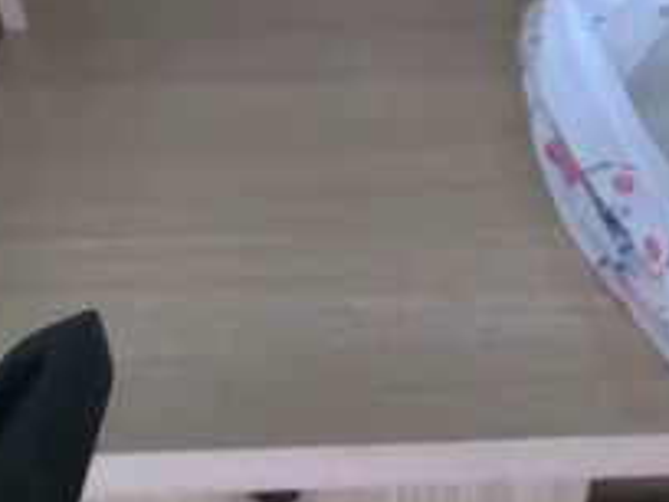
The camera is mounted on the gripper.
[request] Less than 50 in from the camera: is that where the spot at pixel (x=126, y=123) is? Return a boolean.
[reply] true
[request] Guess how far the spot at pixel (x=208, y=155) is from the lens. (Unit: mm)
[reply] approximately 563 mm
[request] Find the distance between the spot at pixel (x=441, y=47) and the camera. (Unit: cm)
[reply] approximately 62.4 cm
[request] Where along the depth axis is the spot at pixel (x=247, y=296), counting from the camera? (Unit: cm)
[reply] approximately 48.9 cm
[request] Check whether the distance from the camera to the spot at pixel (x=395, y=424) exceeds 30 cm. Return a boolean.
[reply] true
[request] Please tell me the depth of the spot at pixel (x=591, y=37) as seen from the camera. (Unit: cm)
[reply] approximately 50.3 cm
